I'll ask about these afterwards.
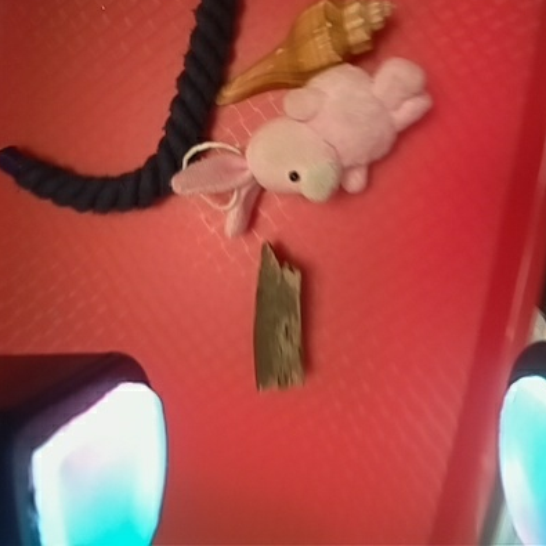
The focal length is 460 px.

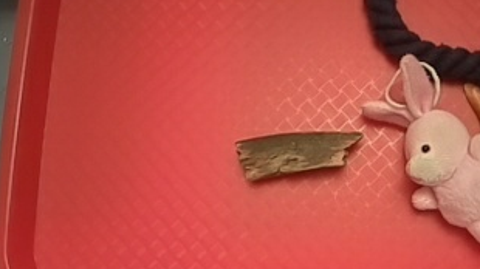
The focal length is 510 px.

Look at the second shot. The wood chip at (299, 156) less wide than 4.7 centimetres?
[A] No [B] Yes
B
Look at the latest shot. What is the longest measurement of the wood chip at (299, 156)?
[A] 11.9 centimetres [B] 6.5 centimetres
B
